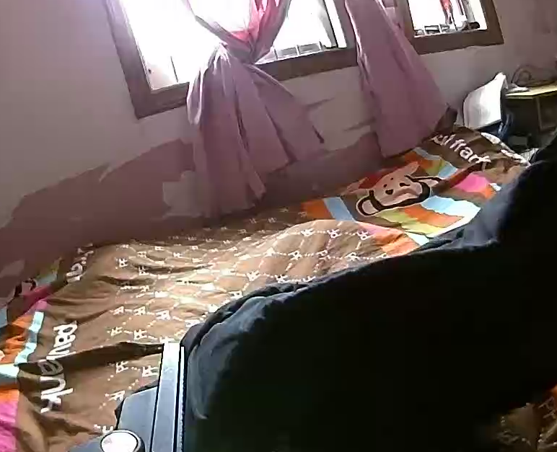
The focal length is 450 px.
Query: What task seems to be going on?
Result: A dark piece of fabric or clothing seems to be being handled over a bed, though the exact task isn't clear.
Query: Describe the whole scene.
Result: A bed with a brown patterned cover and a cartoon monkey face sits beside a wall with peeling or patchy paint. Pinkish-purple curtains hang at a bright window, one of them tied in a knot. A large dark piece of fabric fills much of the foreground.
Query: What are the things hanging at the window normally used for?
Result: Blocking light and giving privacy
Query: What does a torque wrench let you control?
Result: How tightly a bolt is turned
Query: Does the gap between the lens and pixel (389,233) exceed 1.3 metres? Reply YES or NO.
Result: NO
